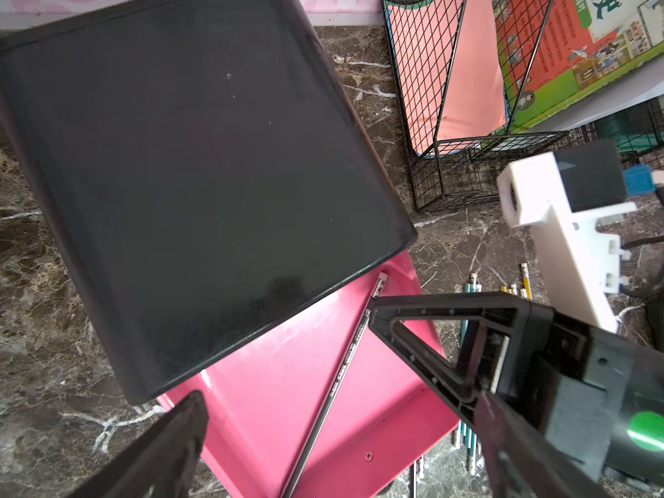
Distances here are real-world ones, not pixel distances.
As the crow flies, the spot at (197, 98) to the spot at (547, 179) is 7.6 in.
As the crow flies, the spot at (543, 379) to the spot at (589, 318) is 1.5 in.
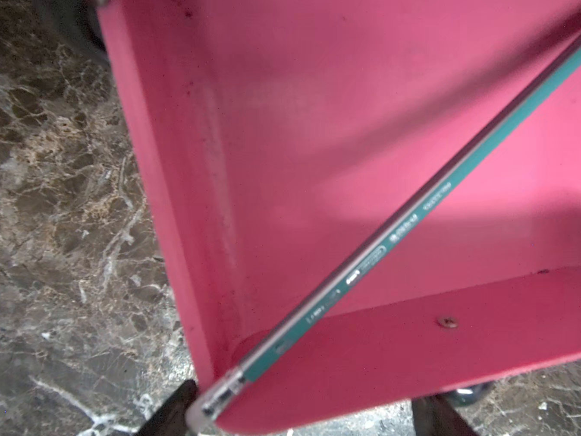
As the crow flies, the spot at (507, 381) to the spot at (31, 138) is 13.3 in.
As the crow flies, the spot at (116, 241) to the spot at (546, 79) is 8.2 in.
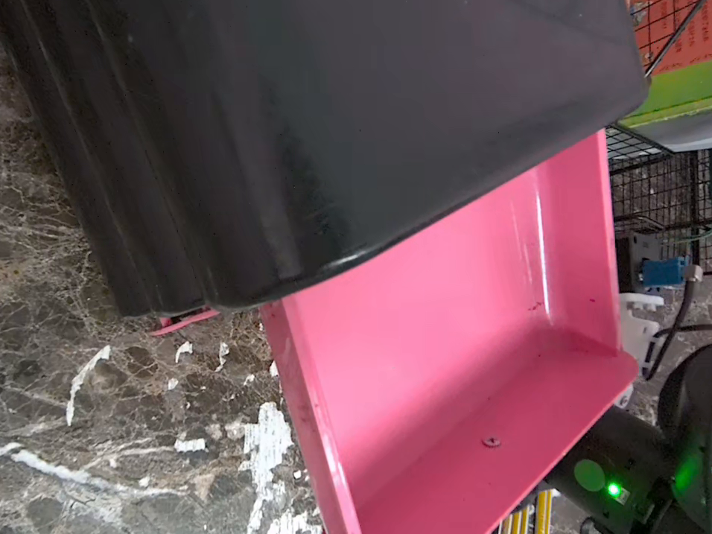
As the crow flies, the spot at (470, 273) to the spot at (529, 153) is 3.2 in.
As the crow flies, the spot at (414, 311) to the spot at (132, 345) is 6.0 in.
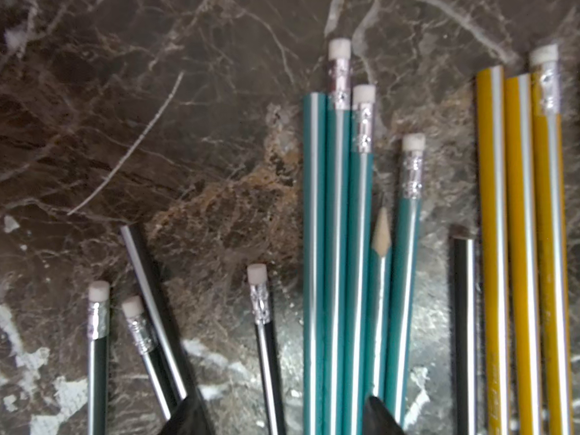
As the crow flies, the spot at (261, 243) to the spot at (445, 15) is 3.6 in.
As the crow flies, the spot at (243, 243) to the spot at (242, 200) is 0.6 in.
